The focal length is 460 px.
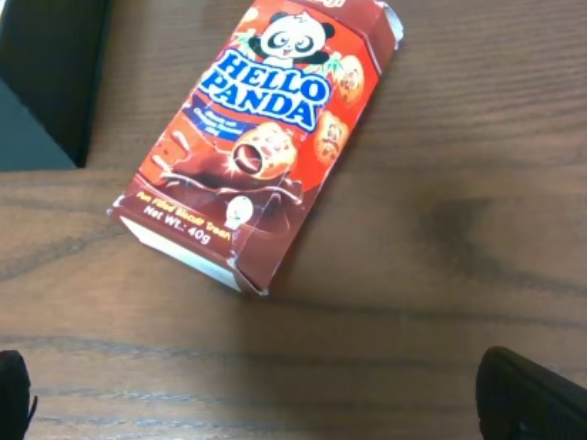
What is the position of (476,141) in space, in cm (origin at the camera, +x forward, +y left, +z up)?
(23.6, -8.9, 3.9)

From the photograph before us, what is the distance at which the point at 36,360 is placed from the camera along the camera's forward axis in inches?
7.55

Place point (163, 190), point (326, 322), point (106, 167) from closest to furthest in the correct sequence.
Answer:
point (163, 190) < point (326, 322) < point (106, 167)

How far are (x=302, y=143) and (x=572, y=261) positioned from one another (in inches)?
5.14

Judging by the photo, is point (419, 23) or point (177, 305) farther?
point (419, 23)

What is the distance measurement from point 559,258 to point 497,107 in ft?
0.264

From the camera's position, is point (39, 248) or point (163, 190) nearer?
point (163, 190)

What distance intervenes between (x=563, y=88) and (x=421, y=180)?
9.3 cm

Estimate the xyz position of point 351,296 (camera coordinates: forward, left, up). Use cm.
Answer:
(20.6, -2.5, -3.4)

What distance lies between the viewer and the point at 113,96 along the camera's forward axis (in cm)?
24.3

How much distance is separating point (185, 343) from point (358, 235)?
9.1 centimetres

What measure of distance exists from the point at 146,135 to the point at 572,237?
0.208 metres

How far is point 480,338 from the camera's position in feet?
0.660

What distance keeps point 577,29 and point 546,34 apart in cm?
1.7

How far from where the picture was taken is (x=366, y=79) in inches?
8.24

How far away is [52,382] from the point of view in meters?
0.189

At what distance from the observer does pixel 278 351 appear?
197 millimetres

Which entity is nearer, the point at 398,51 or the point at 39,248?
the point at 39,248

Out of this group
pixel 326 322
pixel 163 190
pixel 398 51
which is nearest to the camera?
pixel 163 190

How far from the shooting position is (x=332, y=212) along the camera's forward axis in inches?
8.69

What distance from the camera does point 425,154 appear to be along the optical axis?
233 millimetres

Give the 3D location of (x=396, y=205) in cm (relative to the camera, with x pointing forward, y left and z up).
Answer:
(22.3, -4.8, 0.7)

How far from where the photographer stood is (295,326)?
20.1 cm
